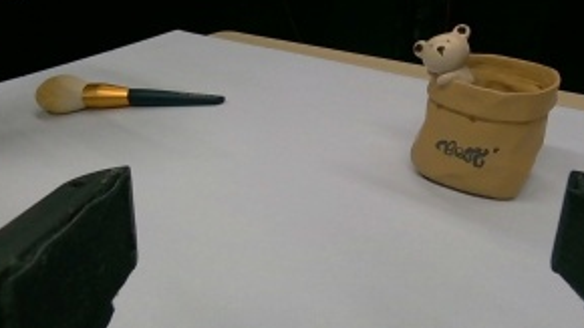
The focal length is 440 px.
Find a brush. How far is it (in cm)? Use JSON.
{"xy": [67, 93], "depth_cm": 43.5}
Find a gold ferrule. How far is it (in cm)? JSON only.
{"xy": [103, 95], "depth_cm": 44.4}
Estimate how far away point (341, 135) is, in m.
0.379
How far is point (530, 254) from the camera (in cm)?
24.4
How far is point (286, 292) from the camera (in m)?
0.231
